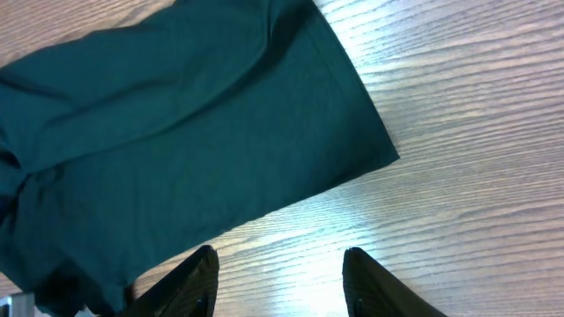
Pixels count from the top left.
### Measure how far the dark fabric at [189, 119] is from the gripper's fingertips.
10.4 inches.

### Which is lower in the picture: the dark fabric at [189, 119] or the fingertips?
The fingertips.

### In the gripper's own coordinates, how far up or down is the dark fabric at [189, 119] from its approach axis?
Down by 1.0 inches.

